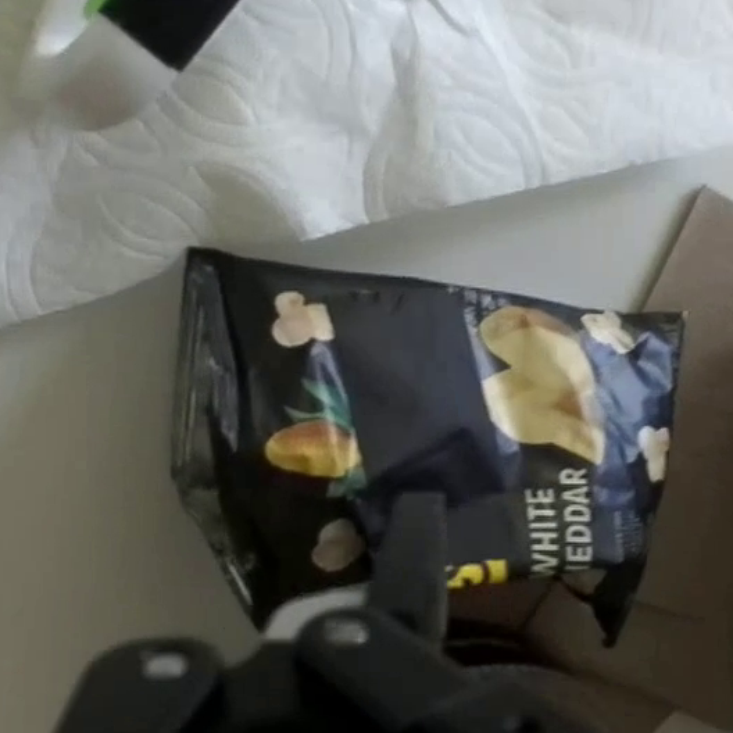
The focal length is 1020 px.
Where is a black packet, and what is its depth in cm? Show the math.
Position in the image: (375, 386)
Endpoints: (175, 429), (659, 496)
Apparent span = sqrt((659 - 175)^2 + (496 - 429)^2) = 489 px
Physical span ≈ 15.5 cm
Depth = focal length * physical span / apparent span = 1020 * 15.5 / 489 = 32.3 cm
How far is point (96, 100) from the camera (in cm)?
23.1
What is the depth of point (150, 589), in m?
0.337
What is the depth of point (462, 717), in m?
0.092
